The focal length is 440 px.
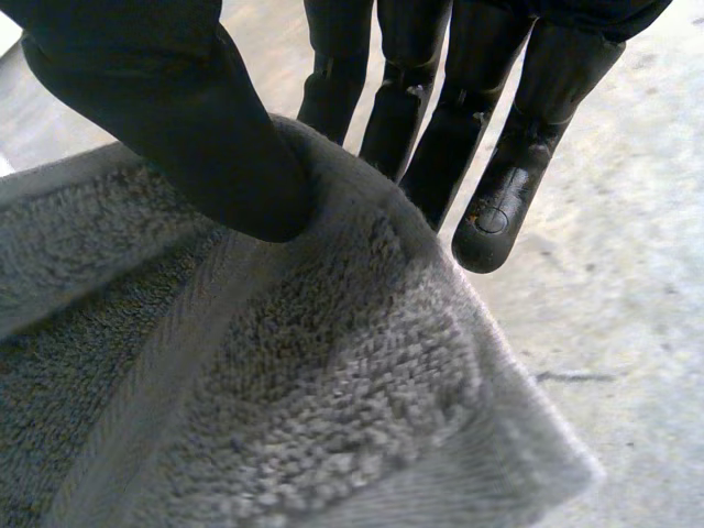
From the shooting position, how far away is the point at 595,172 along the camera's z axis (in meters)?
0.62

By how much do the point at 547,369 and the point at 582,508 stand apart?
0.635 feet

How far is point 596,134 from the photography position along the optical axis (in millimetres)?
626

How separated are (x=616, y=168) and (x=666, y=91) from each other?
0.427ft

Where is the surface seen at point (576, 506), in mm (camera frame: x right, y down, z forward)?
(316, 340, 593)

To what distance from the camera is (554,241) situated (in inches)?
24.59

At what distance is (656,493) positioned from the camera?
1.900 ft

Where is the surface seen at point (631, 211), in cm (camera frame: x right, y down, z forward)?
(40.4, -6.9, 61.1)

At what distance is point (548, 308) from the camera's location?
0.62m

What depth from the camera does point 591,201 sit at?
0.62m

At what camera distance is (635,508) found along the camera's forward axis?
1.907 ft

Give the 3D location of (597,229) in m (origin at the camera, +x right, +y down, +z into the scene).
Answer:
(0.358, -0.044, 0.617)

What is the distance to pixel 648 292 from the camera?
60.0 cm

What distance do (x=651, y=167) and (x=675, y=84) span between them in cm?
12.5

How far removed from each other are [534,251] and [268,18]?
0.57 metres

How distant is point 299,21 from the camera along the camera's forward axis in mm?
710

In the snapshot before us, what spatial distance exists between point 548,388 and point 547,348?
0.187 feet

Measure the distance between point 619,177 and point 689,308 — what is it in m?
0.20
